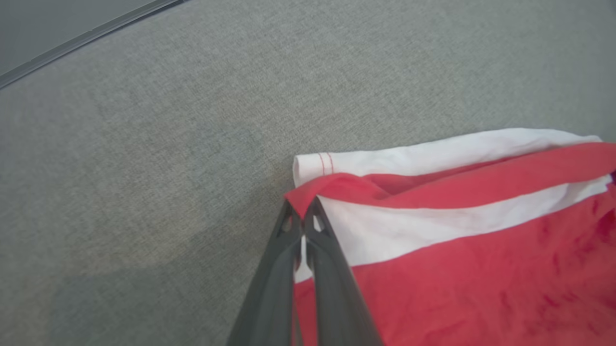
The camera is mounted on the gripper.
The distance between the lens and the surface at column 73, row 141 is 12.1 centimetres.
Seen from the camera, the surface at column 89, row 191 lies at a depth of 12.0 centimetres.
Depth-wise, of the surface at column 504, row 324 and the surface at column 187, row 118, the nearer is the surface at column 187, row 118.
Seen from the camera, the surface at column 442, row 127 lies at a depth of 19.1 centimetres.
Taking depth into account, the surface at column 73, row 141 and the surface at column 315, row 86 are 14.3 centimetres apart.
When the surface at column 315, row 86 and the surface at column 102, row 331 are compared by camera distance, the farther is the surface at column 315, row 86.
